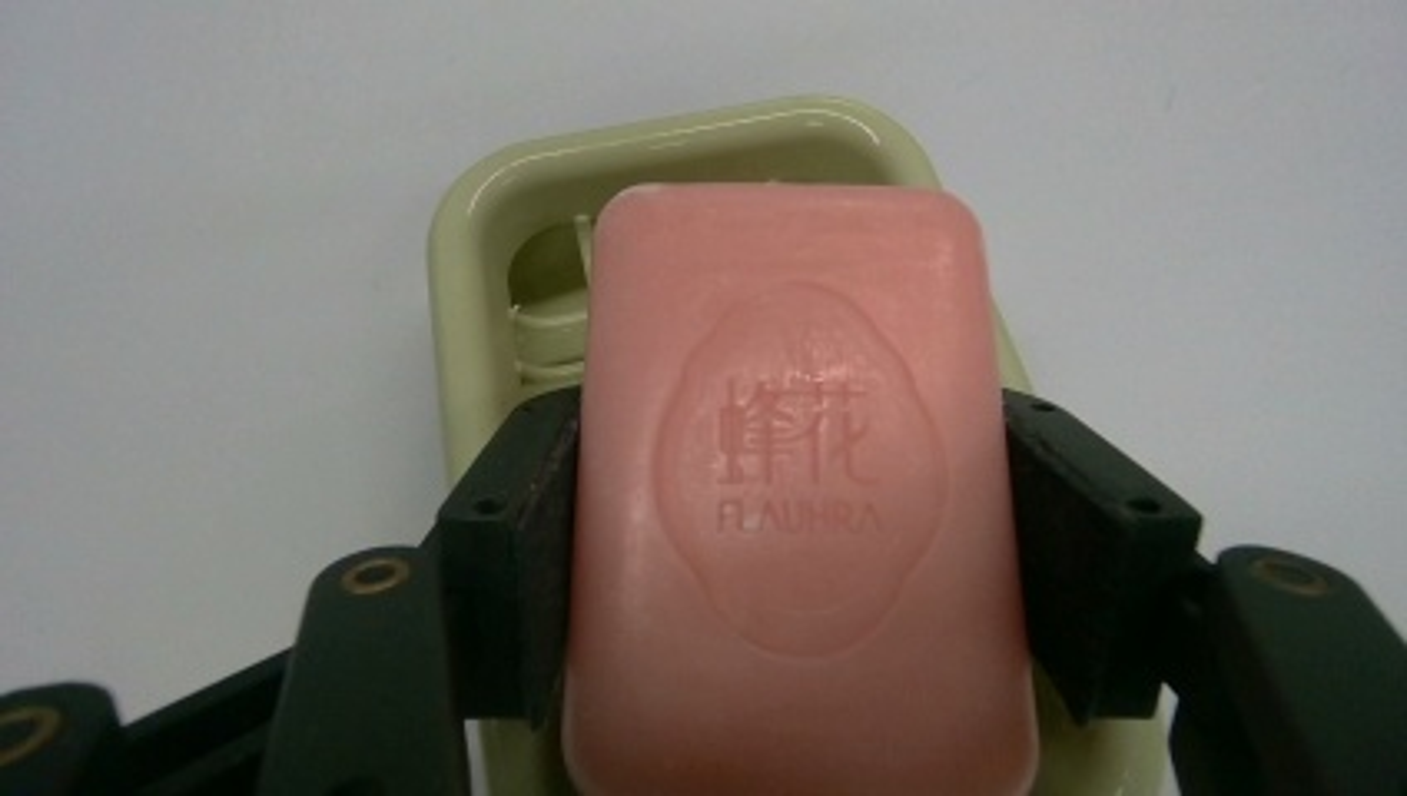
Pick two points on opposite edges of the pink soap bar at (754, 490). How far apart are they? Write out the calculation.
Actual size ≈ 4.8 cm
Edge pixels: (579, 490), (1007, 490)
Size in the image = 1007 - 579 = 428 px
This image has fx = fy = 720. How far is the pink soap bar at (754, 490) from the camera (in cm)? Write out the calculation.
Distance = focal length × actual size / size in the image = 720 × 4.8 / 428 = 8.1 cm
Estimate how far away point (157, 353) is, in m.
0.140
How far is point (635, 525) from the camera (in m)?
0.078
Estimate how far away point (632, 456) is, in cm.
8.0
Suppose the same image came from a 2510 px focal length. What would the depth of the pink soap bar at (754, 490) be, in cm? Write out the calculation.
Distance = focal length × actual size / size in the image = 2510 × 4.8 / 428 = 28.1 cm
